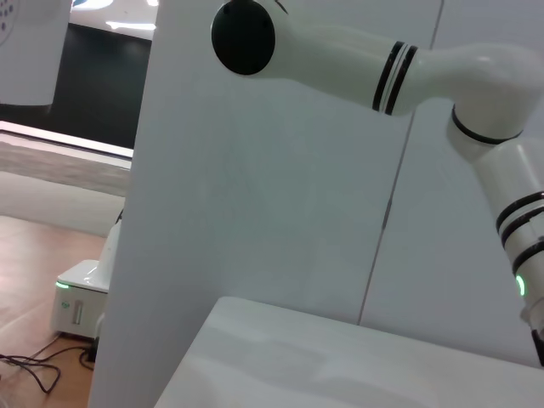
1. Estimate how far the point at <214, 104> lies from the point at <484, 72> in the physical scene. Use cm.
43.0
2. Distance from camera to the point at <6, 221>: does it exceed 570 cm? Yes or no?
No.
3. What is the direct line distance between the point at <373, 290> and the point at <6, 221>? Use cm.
348.2
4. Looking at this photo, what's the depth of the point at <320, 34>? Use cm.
40.4
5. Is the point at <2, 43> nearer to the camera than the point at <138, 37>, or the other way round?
point at <2, 43>
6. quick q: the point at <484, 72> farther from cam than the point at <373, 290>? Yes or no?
No.
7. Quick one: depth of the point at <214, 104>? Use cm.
73.7
